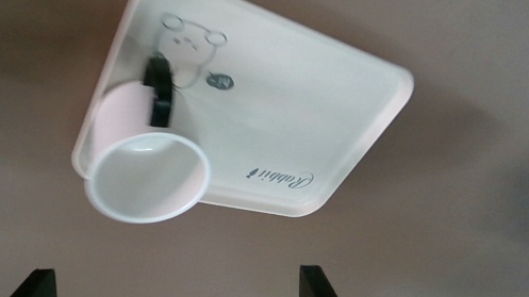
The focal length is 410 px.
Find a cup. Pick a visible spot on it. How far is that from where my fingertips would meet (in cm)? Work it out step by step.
Where the fingertips would meet: at (180, 276), depth ≈ 16.4 cm
Cup: at (150, 174), depth ≈ 38.4 cm
Ahead = object depth − fingertip depth = 38.4 − 16.4 = 22.0 cm
Right of the fingertips ≈ -4.2 cm
Down from the fingertips ≈ -1.3 cm
Straight-line distance = √(ahead² + right² + down²) = √(22.0² + (-4.2)² + (-1.3)²) = 22.4 cm
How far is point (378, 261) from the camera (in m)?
0.64
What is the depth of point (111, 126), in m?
0.32
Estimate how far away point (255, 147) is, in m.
0.44
